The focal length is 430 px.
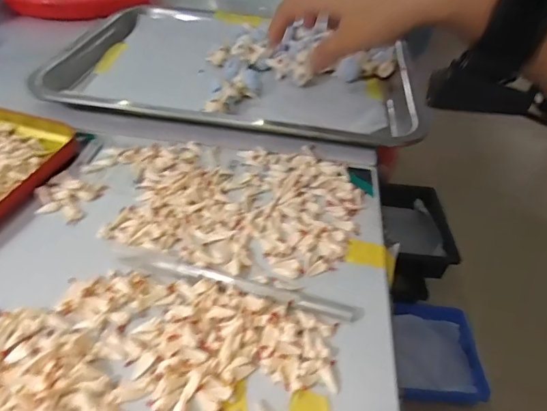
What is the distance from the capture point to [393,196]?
51.77 inches

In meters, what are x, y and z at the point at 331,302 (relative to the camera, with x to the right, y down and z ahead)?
(0.033, 0.055, 0.246)

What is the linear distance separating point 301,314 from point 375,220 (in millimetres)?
100

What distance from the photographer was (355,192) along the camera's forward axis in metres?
0.320

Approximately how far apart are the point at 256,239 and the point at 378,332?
9.3 cm

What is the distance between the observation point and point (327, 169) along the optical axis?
341mm

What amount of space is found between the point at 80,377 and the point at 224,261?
0.098 m

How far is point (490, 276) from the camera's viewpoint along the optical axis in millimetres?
1575

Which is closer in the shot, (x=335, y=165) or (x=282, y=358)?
(x=282, y=358)

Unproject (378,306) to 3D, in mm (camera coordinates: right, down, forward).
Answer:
(61, 59, 251)

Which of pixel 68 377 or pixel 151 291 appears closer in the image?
pixel 68 377

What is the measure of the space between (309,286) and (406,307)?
3.118 feet

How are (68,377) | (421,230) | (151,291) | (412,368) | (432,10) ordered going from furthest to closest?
(421,230), (412,368), (432,10), (151,291), (68,377)

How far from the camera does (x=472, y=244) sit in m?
1.609

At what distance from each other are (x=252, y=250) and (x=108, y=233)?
0.093 meters

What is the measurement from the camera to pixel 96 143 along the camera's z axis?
351 mm

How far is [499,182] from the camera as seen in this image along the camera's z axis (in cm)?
154.7

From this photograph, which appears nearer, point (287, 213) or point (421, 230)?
point (287, 213)

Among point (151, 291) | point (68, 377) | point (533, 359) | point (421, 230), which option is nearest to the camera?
point (68, 377)

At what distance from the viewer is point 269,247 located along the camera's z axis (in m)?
0.274

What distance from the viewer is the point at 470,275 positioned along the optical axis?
1594 millimetres

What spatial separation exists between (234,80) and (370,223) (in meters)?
0.200

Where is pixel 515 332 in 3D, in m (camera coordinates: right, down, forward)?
(0.832, 0.438, 1.489)
